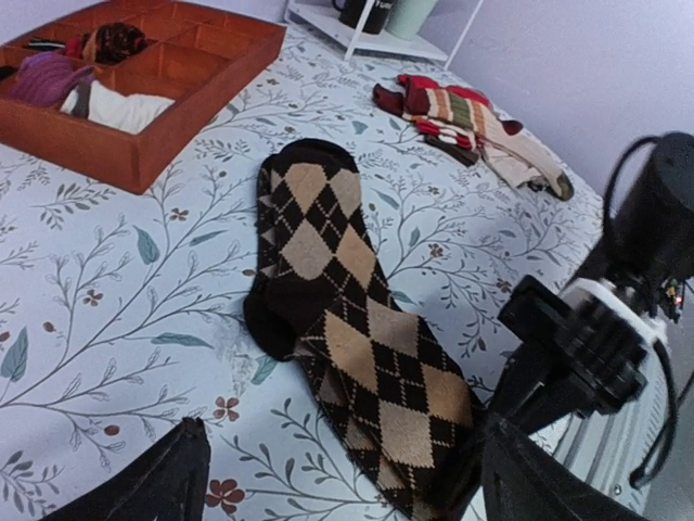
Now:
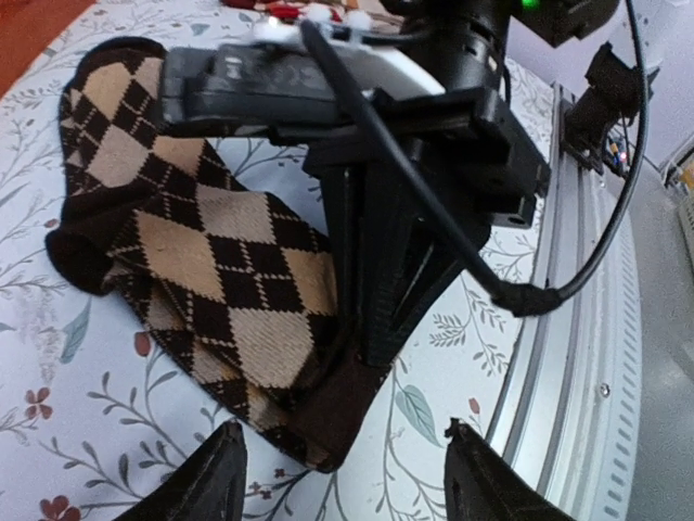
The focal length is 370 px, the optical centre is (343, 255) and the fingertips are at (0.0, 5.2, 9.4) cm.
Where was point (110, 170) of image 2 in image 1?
[300, 260]
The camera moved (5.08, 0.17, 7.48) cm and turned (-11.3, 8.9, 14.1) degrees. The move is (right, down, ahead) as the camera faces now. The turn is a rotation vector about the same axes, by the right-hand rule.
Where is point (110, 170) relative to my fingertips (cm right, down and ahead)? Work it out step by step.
Same point in image 1: (300, 260)
Lens distortion: too large to triangulate
Depth ≈ 16.5 cm
Right of the camera ≈ -12.3 cm
Down from the camera ≈ -4.4 cm
From the fingertips = (right, down, depth) - fingertips = (-12.3, -4.4, 16.5) - (0.0, 5.2, 9.4) = (-12.3, -9.6, 7.1) cm
If I closed now, would that point be between the fingertips? no
